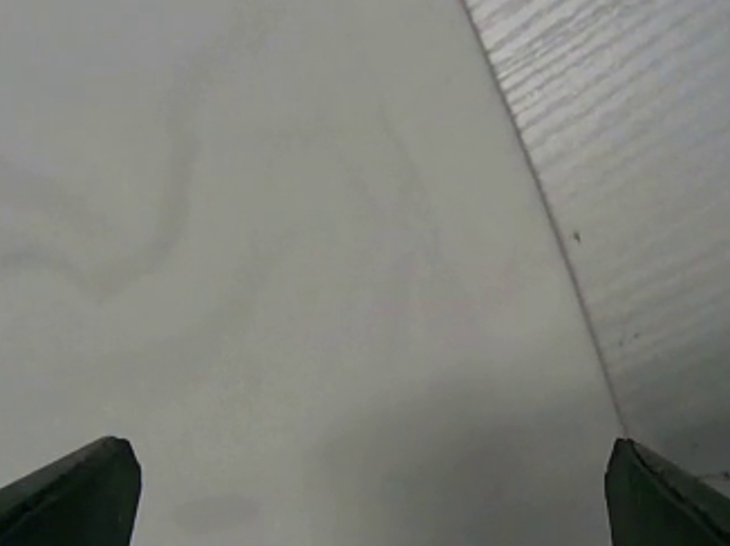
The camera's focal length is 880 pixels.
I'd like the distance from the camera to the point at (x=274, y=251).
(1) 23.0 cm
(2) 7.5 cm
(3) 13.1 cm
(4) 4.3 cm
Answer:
1
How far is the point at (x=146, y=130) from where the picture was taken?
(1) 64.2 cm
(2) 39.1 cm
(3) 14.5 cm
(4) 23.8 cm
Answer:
4
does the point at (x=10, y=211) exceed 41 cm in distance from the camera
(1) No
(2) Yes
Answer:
1
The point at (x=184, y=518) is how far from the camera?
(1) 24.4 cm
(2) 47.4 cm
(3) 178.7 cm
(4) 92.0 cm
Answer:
1
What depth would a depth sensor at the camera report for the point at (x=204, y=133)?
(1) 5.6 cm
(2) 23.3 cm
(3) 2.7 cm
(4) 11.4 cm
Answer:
2
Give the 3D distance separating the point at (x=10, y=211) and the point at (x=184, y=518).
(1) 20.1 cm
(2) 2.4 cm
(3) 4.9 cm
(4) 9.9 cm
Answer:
4
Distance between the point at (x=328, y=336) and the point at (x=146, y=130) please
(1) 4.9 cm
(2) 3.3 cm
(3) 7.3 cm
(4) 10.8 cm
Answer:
3
